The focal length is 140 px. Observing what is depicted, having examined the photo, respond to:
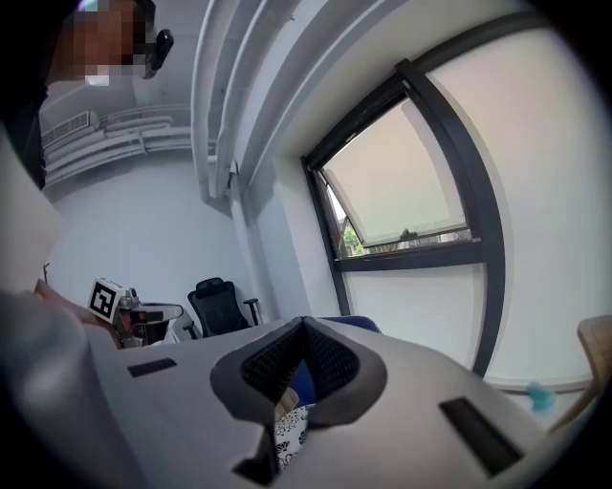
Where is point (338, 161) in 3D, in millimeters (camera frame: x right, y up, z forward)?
(233, 618, 983)

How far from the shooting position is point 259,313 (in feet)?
4.22

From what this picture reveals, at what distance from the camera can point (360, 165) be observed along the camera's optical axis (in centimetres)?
86.4

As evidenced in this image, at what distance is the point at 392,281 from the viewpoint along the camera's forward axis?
738 mm

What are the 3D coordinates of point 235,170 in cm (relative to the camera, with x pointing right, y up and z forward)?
(-71.1, 74.0, 126.9)

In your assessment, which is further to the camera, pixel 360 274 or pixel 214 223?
pixel 214 223

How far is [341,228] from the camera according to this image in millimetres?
1091

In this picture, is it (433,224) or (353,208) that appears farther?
(353,208)

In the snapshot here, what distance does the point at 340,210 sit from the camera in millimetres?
1110

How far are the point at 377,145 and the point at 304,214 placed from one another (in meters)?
0.64

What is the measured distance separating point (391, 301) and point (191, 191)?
222.7 cm

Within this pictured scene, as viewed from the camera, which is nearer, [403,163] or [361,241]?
[403,163]

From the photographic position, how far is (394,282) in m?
0.73

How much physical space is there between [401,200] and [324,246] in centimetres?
58.8

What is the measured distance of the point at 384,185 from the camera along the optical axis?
31.71 inches

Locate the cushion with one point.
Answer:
(291, 429)

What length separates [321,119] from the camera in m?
0.68

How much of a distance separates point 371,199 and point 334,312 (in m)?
0.84
